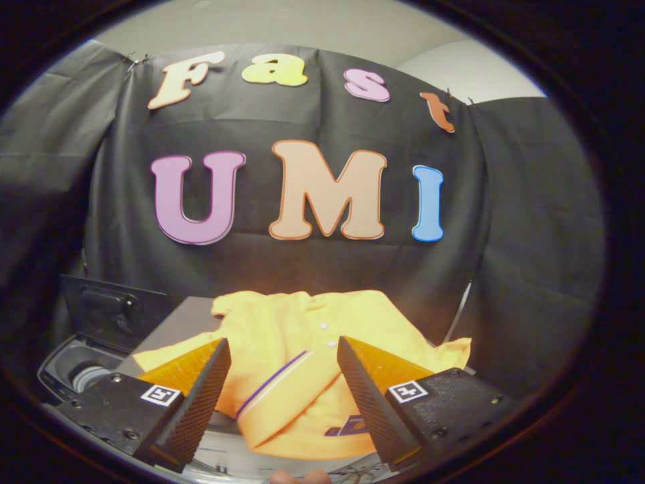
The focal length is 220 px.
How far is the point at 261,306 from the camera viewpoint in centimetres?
28.2

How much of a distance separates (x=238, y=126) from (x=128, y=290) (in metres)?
0.57

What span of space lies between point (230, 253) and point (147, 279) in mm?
309

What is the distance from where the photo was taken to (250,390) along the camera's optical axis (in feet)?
0.42

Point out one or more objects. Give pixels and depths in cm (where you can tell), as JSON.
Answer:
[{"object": "washing machine", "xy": [78, 370]}, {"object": "thin pale rod", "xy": [458, 312], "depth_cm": 81.9}, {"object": "person", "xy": [316, 478]}, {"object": "bright yellow-orange shirt", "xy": [290, 363], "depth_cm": 16.4}]

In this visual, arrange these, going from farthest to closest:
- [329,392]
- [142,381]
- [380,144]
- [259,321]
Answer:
1. [380,144]
2. [259,321]
3. [329,392]
4. [142,381]

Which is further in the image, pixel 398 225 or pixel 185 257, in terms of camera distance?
pixel 398 225

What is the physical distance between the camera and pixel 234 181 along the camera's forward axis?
0.54m

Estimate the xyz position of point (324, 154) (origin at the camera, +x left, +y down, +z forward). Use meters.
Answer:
(-0.015, -0.290, 0.597)

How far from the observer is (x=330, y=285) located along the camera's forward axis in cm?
65.9

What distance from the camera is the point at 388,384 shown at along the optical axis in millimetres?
78

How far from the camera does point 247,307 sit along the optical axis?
11.07 inches

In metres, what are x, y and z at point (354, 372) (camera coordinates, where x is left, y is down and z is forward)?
(-0.021, 0.082, 0.101)

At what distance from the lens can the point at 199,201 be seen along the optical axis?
21.48 inches

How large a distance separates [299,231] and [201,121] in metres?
0.50

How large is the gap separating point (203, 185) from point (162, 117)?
0.34m

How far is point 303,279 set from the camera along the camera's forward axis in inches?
25.06

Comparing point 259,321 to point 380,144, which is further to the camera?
point 380,144
